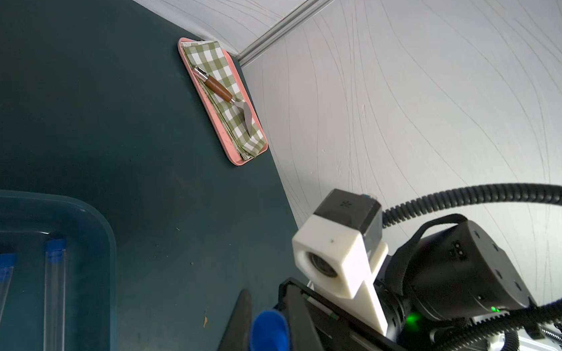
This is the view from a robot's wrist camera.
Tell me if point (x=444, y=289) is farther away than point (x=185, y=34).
No.

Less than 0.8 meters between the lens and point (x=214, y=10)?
Yes.

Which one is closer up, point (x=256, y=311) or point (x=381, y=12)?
Point (x=256, y=311).

